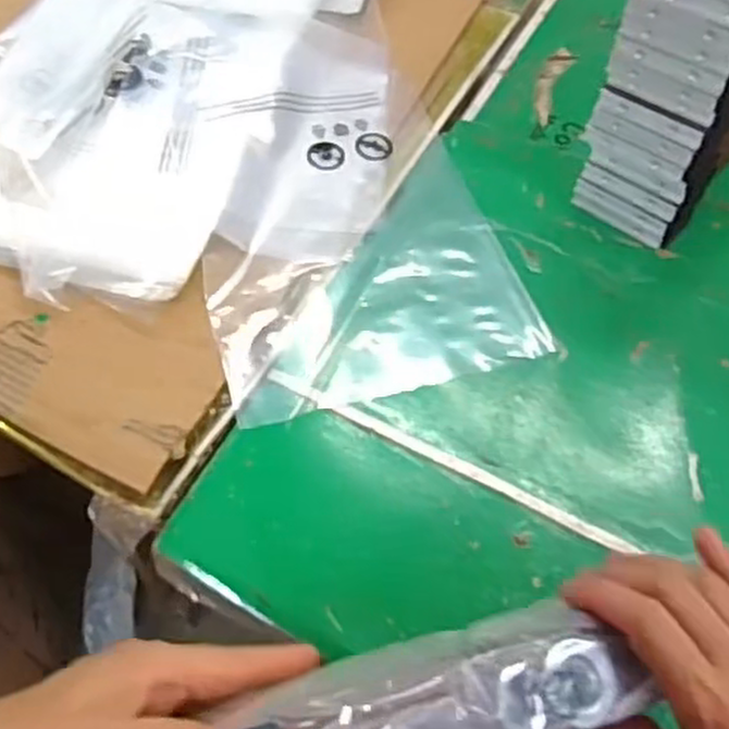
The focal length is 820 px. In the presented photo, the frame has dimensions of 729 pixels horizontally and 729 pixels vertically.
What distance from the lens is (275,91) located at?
2.403ft

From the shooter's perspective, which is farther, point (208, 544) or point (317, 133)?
point (317, 133)

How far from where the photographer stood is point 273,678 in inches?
14.56

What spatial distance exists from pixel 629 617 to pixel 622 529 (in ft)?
0.585

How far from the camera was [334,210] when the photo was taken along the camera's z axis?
701 millimetres

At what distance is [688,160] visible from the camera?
610 millimetres

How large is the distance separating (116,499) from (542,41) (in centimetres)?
59.3

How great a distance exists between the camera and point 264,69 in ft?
2.440

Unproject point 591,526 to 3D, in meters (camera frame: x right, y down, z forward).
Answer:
(0.140, 0.101, 0.561)

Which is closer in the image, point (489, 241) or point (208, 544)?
point (208, 544)

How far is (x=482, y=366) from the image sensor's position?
62.0 centimetres

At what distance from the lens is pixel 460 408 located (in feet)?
1.988

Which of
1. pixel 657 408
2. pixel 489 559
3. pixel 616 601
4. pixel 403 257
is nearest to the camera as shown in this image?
pixel 616 601

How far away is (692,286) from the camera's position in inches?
26.43

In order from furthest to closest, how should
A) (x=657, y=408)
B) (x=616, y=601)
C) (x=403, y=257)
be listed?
(x=403, y=257) → (x=657, y=408) → (x=616, y=601)

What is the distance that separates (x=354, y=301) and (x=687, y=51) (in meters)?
0.280

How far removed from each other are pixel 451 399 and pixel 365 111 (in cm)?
30.1

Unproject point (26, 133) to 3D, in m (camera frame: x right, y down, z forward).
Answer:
(-0.288, -0.198, 0.658)

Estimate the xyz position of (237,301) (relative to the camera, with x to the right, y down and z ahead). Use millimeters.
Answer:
(-101, -50, 636)

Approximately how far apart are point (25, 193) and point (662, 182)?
50.2cm

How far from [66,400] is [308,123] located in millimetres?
335

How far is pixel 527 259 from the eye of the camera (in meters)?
0.678

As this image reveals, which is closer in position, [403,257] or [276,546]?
[276,546]
